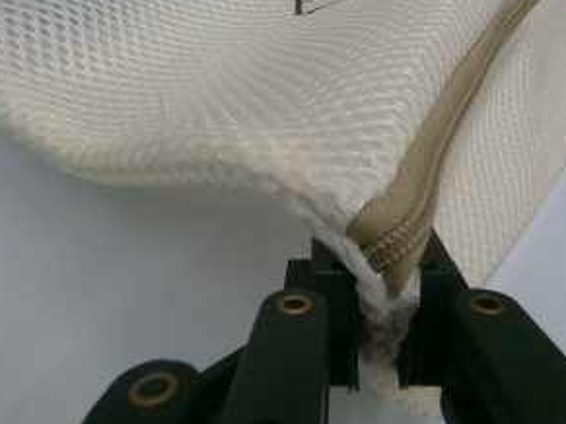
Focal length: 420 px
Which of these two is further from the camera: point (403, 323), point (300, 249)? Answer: point (300, 249)
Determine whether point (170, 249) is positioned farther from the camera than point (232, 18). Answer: no
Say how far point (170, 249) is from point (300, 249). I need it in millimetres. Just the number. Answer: 40
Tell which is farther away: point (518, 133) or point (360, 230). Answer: point (518, 133)
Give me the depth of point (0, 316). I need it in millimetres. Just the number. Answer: 118
